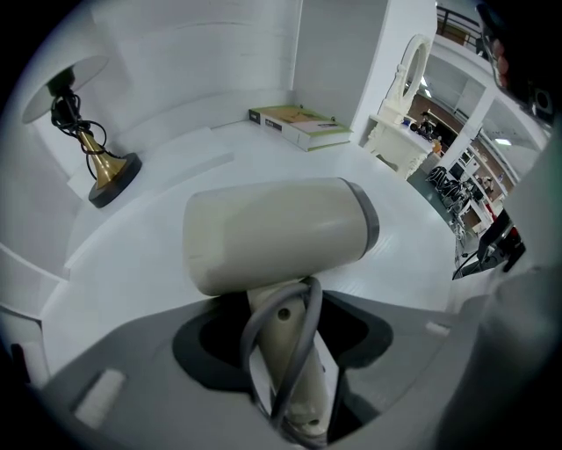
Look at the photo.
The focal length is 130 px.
Input: Where along the depth axis is the hair dryer seen at 272,231, counting from the camera?
[1] 55 mm
[2] 167 mm
[3] 32 mm
[4] 96 mm
Output: 1
Input: Where along the depth axis is the point at 369,173, counting from the camera?
[1] 1116 mm
[2] 374 mm
[3] 646 mm
[4] 216 mm
Output: 4
Input: Where along the depth axis is the point at 269,223, counting from the camera?
[1] 30 mm
[2] 57 mm
[3] 106 mm
Output: 2
Input: Where along the depth axis is the point at 348,226, counting from the camera?
[1] 70 mm
[2] 111 mm
[3] 178 mm
[4] 44 mm
Output: 1
